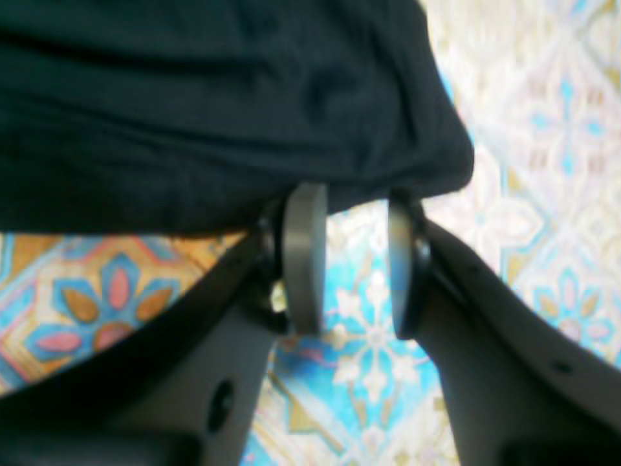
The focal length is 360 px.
Prompt: Could you estimate how far the spot at pixel (598, 406) is from the camera, in inches? Leave out the unit.
Response: 1.6

Prompt: Could you estimate how far the spot at pixel (87, 35) is from the camera, in inches? Leave out the unit.
Response: 6.6

Prompt: Could you estimate how far the spot at pixel (554, 127) is from the camera, in inches? Leave out the unit.
Response: 8.2

Prompt: Could you estimate how far the spot at pixel (176, 116) is from the camera, in inches? Leave out the unit.
Response: 6.8

Prompt: Could you estimate how far the spot at pixel (382, 55) is from the camera, in inches? Leave out the unit.
Response: 7.4

